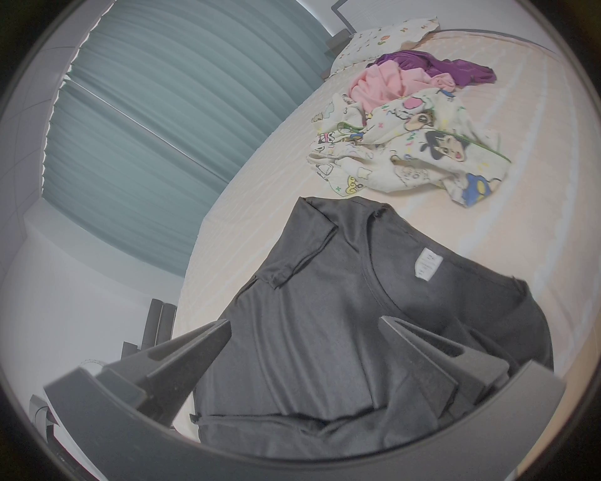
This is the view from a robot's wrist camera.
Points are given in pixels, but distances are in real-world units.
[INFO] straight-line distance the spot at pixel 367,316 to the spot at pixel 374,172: 15.5 cm
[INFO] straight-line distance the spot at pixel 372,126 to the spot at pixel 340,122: 7.5 cm
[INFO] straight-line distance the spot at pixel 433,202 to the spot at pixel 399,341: 16.2 cm
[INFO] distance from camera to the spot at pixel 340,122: 23.3 cm
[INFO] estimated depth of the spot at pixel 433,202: 14.9 cm
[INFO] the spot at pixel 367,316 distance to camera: 14.3 cm
